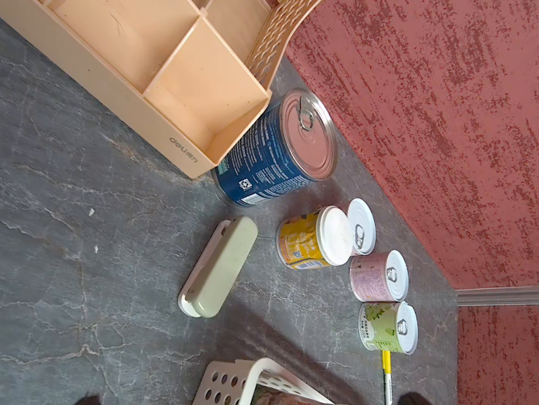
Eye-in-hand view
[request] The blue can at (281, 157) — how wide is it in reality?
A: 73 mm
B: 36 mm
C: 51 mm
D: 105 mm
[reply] A
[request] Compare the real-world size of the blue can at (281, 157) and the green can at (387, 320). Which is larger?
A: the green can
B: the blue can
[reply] B
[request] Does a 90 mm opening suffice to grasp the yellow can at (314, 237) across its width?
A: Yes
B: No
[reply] A
